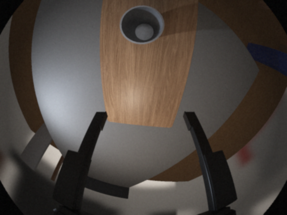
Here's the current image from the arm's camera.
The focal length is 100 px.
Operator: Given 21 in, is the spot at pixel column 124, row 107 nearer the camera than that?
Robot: yep
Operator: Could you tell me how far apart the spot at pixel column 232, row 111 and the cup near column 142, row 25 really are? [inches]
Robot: about 18.9 in
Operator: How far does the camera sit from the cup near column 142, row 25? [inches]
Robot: about 7.4 in
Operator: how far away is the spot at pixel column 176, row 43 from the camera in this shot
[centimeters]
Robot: about 21.3 cm
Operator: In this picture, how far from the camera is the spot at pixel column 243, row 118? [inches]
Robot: about 57.9 in
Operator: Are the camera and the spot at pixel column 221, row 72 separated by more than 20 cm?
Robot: yep
